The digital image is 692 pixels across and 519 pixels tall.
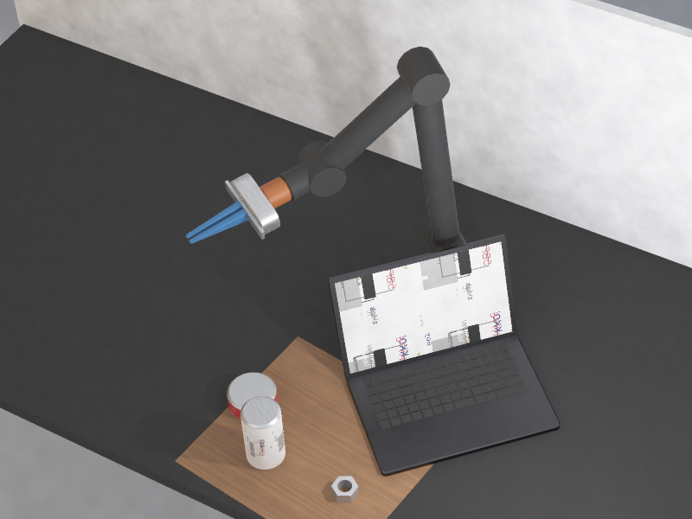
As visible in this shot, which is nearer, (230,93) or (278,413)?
(278,413)

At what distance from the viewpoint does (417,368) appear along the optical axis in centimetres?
288.7

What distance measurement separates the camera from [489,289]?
288.1 centimetres

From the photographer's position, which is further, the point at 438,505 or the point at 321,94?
the point at 321,94

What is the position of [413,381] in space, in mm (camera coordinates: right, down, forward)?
(116, 211, 2867)

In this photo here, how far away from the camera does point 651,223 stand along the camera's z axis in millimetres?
3013

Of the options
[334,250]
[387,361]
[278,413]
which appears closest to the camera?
[278,413]

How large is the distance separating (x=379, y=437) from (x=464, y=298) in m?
0.29

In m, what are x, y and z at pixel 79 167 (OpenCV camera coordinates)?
(-0.527, -0.182, 3.281)

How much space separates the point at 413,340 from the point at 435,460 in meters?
0.23

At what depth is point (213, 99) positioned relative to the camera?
340.2 centimetres

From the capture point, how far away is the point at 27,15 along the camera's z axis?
356.2 cm

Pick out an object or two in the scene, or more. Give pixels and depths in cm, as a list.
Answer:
- nut (342,483): 273.2 cm
- laptop (438,356): 290.4 cm

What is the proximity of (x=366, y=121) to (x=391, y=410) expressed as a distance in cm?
50.4

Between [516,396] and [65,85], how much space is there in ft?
4.01

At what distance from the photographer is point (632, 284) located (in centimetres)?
301.6

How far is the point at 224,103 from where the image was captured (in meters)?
3.39

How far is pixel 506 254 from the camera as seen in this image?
2.87 m
